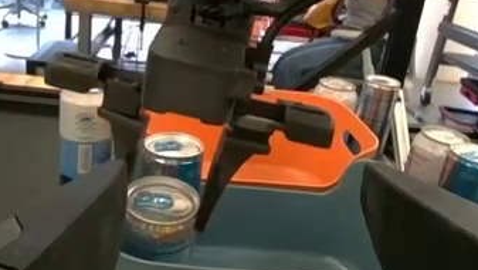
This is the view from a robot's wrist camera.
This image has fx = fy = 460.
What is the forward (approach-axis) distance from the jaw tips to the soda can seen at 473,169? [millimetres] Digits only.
318
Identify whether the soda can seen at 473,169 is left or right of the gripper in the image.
right
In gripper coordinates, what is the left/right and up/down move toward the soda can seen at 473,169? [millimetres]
262 to the right, 164 down
